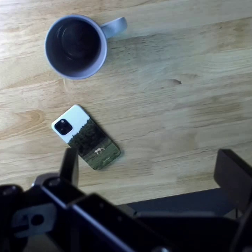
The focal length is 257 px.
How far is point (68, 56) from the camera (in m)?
0.461
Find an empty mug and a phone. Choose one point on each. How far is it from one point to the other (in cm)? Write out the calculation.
Empty mug: pixel (75, 47), depth ≈ 46.0 cm
Phone: pixel (88, 137), depth ≈ 53.3 cm
Difference across the image ≈ 16.7 cm
Depth difference = 53.3 − 46.0 = 7.3 cm
Total distance = √(difference across the image² + depth difference²) = √(16.7² + 7.3²) = 18.2 cm
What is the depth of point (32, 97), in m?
0.502
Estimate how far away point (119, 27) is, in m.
0.361
